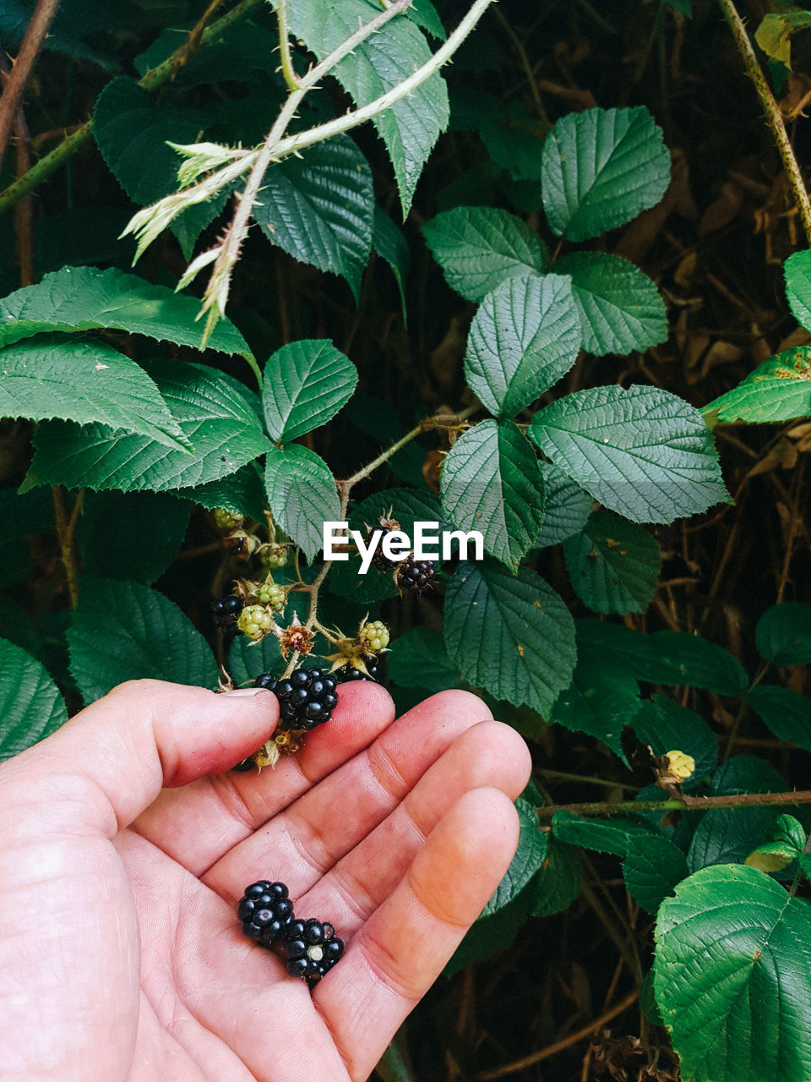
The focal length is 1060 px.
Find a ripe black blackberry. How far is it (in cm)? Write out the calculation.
Position in the image: (302, 696)
Opposite edges: (254, 685), (335, 706)
Apparent span = sqrt((335 - 254)^2 + (706 - 685)^2) = 84 px
Real span ≈ 2.2 cm
Distance = focal length * real span / apparent span = 1060 * 2.2 / 84 = 27.8 cm
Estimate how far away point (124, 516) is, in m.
0.33
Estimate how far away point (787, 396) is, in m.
0.28
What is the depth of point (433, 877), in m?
0.27
